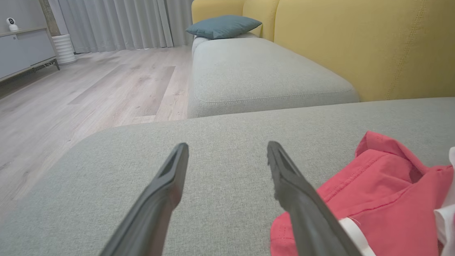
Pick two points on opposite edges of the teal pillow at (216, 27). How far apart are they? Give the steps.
True span ≈ 64.1 cm
Opposite edges: (187, 31), (260, 22)
Span in the image = sqrt((260 - 187)^2 + (31 - 22)^2) = 74 px
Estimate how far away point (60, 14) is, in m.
3.02
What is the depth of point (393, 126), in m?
0.35
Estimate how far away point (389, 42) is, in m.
0.57
